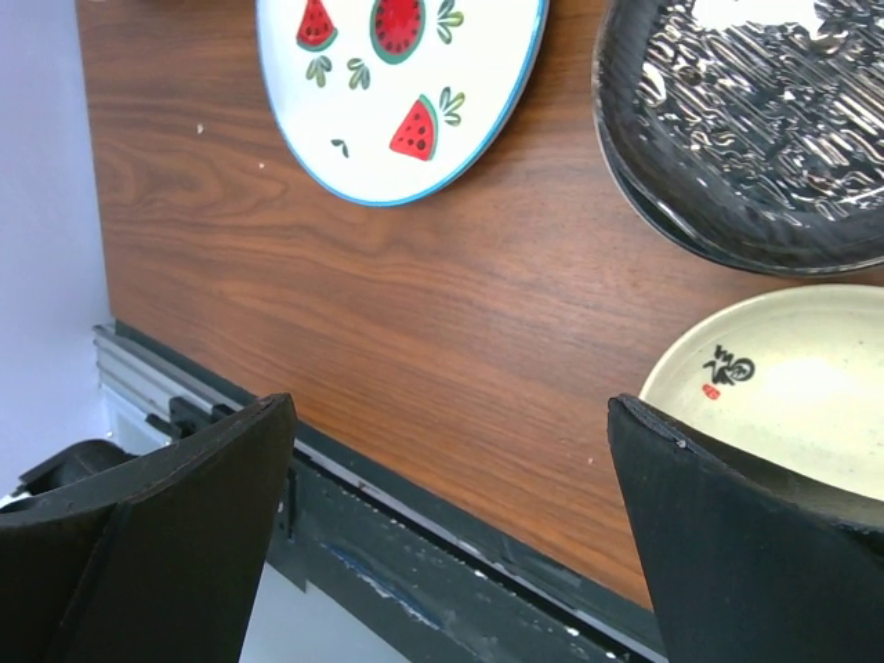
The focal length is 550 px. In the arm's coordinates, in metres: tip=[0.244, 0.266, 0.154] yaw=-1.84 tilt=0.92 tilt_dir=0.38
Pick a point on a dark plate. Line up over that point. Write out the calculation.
Dark plate: at (768, 187)
Spot straight below the gripper: (633, 333)
Error right in the image: about 0.054 m
Error up in the image: about 0.063 m
Image right, in the arm's axes = (cos(yaw), sin(yaw)) = (cos(-1.84), sin(-1.84)) = (-0.266, -0.964)
Image up, in the arm's axes = (-sin(yaw), cos(yaw)) = (0.964, -0.266)
Move = error right * image right + error up * image up = 0.054 * (-0.266, -0.964) + 0.063 * (0.964, -0.266) = (0.046, -0.069) m
New position = tip + move = (0.244, 0.266) + (0.046, -0.069) = (0.290, 0.197) m
Distance to move = sqrt(0.046^2 + (-0.069)^2) = 0.083 m
Lined up to begin with (within 0.02 m)? 0.083 >= 0.02, so no
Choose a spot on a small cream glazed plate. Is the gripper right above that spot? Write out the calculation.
Small cream glazed plate: at (778, 376)
Spot straight below the gripper: (633, 333)
Error right in the image: about 0.062 m
Error up in the image: about -0.011 m
Image right, in the arm's axes = (cos(yaw), sin(yaw)) = (cos(-1.84), sin(-1.84)) = (-0.266, -0.964)
Image up, in the arm's axes = (-sin(yaw), cos(yaw)) = (0.964, -0.266)
Move = error right * image right + error up * image up = 0.062 * (-0.266, -0.964) + (-0.011) * (0.964, -0.266) = (-0.027, -0.057) m
New position = tip + move = (0.244, 0.266) + (-0.027, -0.057) = (0.217, 0.209) m
Distance to move = sqrt((-0.027)^2 + (-0.057)^2) = 0.063 m
Lined up (within 0.02 m)? 0.063 >= 0.02, so no
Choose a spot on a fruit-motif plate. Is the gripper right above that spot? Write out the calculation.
Fruit-motif plate: at (391, 93)
Spot straight below the gripper: (633, 333)
Error right in the image: about -0.139 m
Error up in the image: about 0.124 m
Image right, in the arm's axes = (cos(yaw), sin(yaw)) = (cos(-1.84), sin(-1.84)) = (-0.266, -0.964)
Image up, in the arm's axes = (-sin(yaw), cos(yaw)) = (0.964, -0.266)
Move = error right * image right + error up * image up = -0.139 * (-0.266, -0.964) + 0.124 * (0.964, -0.266) = (0.157, 0.101) m
New position = tip + move = (0.244, 0.266) + (0.157, 0.101) = (0.401, 0.367) m
Distance to move = sqrt(0.157^2 + 0.101^2) = 0.187 m
Lined up (within 0.02 m)? 0.187 >= 0.02, so no
